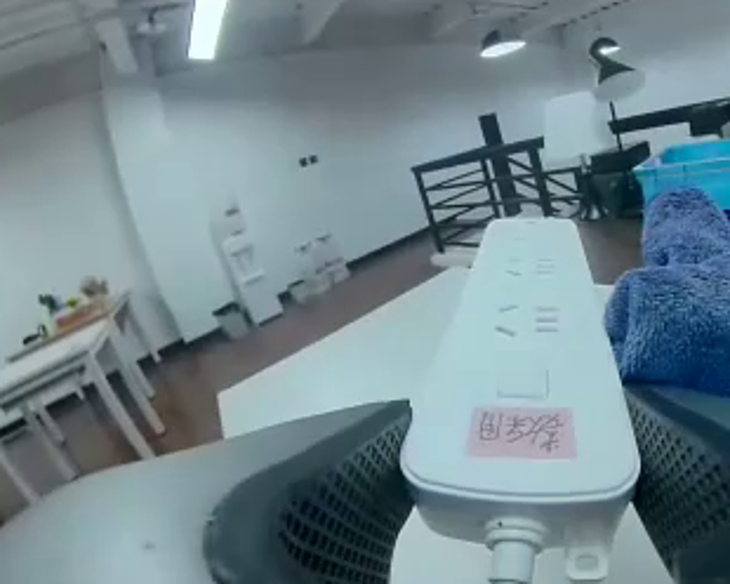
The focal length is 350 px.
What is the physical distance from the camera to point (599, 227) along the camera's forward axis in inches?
29.68

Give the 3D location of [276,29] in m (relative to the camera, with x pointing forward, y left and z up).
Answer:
(3.341, 1.157, 2.688)

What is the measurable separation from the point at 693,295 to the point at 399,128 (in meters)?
4.434

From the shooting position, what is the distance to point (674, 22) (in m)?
2.516

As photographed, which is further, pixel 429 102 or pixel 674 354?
pixel 429 102

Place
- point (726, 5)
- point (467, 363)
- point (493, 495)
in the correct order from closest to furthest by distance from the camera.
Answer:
point (493, 495), point (467, 363), point (726, 5)

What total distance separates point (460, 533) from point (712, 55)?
5592mm

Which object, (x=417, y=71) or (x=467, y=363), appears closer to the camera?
(x=467, y=363)

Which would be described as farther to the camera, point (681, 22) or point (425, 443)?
point (681, 22)

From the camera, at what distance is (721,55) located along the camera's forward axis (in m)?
2.241

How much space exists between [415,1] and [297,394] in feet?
14.607

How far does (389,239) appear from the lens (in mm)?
4318

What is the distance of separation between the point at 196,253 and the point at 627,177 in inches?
142.43

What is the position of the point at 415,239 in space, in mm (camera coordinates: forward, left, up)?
(4458, -611, 651)

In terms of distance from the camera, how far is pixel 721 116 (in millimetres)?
707

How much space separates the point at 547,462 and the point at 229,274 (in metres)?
3.825

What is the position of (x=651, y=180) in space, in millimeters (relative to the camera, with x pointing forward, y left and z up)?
(582, -618, 228)

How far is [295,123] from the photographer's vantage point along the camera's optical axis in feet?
12.128

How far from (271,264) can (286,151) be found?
3.852 feet

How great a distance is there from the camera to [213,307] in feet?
12.048

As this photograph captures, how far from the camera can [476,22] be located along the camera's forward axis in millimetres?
3927

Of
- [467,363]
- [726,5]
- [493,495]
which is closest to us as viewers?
[493,495]

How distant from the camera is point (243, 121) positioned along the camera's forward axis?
3513 mm
